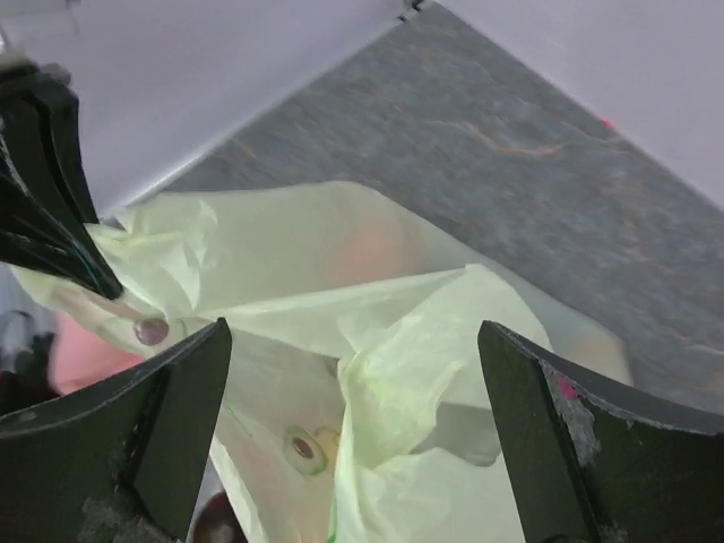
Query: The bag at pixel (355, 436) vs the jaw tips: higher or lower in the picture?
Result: lower
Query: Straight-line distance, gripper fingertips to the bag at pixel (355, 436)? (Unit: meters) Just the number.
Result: 0.093
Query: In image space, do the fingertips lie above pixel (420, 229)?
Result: no
